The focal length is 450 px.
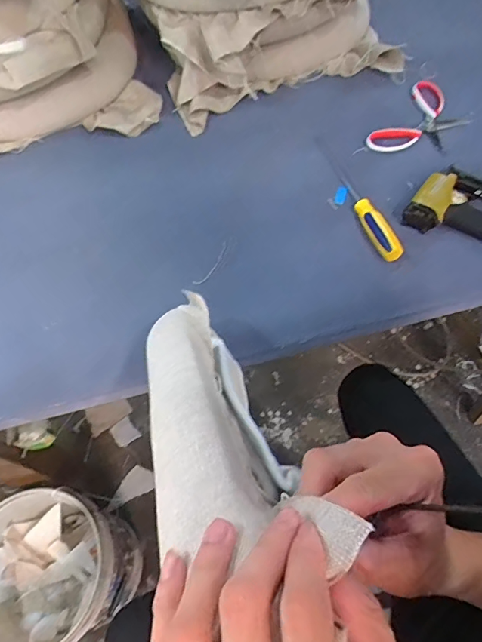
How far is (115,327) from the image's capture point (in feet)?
2.16

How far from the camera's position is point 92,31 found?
81.6 centimetres

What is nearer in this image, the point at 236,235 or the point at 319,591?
the point at 319,591

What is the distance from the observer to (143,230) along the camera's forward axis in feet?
2.50

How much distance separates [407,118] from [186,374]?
71.7cm

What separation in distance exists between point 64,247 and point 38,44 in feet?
1.17

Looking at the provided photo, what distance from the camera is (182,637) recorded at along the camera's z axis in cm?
16.4

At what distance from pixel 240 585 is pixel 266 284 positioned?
2.006ft

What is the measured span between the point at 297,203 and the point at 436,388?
80.9 cm

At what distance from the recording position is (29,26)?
29.84 inches

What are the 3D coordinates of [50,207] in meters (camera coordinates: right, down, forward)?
(-0.339, -0.204, 0.806)

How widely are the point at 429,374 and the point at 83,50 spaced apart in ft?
3.78

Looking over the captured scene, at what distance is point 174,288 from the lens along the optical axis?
2.237 ft

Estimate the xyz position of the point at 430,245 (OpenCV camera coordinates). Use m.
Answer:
(0.277, -0.111, 0.653)

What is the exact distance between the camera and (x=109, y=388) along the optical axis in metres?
0.63

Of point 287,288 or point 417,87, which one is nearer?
point 287,288

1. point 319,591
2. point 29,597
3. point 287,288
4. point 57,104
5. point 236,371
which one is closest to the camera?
point 319,591

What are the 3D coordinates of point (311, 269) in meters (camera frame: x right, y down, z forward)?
(0.115, -0.084, 0.732)

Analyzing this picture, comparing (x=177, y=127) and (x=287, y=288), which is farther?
(x=177, y=127)

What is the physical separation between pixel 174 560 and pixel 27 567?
102.5 centimetres

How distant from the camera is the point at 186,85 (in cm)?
84.2

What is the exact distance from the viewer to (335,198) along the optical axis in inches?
28.76

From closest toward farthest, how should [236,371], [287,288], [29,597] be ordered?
[236,371], [287,288], [29,597]
